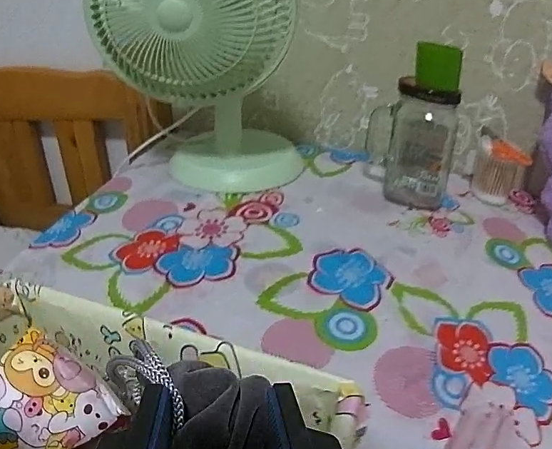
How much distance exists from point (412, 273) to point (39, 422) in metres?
0.34

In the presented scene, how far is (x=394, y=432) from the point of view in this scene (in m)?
0.25

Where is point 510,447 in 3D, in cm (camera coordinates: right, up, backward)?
(15.9, -13.5, -23.0)

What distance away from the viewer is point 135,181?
52.9 centimetres

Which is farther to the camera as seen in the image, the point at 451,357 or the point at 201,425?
the point at 451,357

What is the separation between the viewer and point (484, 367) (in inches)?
11.61

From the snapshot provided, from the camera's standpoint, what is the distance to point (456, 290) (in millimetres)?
371

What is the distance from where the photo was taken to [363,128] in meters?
0.61

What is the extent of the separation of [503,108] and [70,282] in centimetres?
56.8

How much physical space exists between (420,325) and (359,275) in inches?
2.95

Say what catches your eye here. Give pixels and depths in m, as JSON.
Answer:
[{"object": "packet", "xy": [28, 405], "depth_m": 0.118}, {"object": "bin", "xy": [70, 312], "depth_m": 0.198}]

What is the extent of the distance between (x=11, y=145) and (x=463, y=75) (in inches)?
32.14

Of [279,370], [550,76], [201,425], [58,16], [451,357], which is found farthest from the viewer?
[58,16]

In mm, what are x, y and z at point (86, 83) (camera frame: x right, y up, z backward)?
(-301, 241, -652)

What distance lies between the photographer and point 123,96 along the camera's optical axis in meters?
0.65

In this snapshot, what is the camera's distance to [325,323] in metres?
0.33

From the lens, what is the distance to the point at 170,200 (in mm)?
487

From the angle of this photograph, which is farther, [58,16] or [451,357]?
[58,16]
